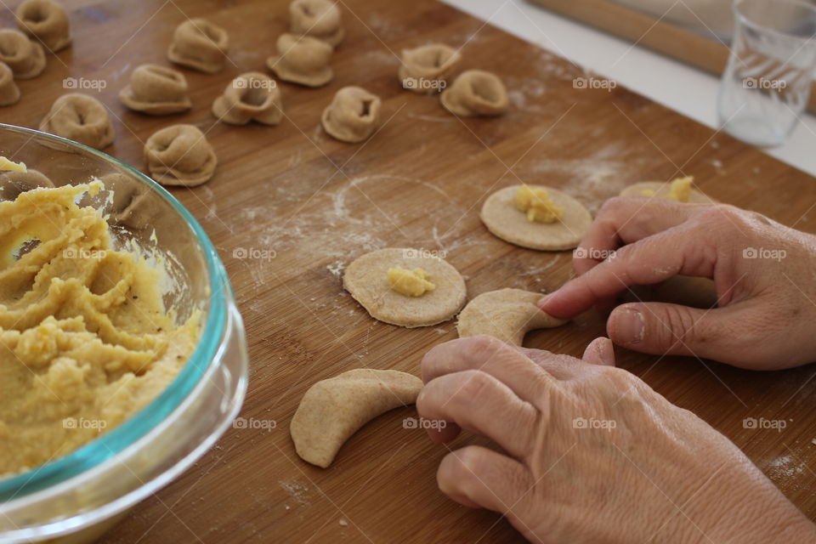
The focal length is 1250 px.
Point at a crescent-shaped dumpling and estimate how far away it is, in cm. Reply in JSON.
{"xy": [347, 409], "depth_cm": 52.9}
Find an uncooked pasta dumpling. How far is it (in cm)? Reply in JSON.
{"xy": [79, 121], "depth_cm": 67.5}
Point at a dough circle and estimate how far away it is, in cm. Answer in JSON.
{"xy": [398, 303], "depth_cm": 59.5}
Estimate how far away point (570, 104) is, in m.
0.773
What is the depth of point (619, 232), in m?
0.611
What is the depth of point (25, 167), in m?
0.540
